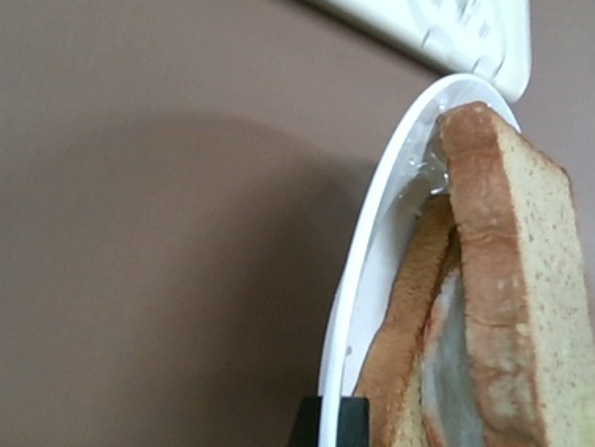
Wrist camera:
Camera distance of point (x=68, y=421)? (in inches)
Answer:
6.9 inches.
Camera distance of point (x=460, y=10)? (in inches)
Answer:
13.3 inches.
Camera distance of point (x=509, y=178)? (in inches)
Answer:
6.8 inches.
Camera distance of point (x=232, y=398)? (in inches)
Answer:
8.4 inches.
